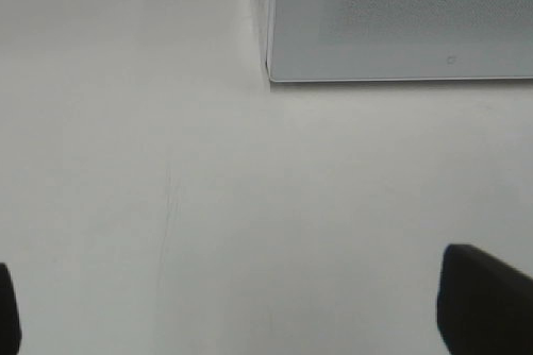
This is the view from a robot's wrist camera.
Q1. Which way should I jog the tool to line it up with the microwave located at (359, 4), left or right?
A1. right

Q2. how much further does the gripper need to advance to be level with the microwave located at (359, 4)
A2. 15 inches

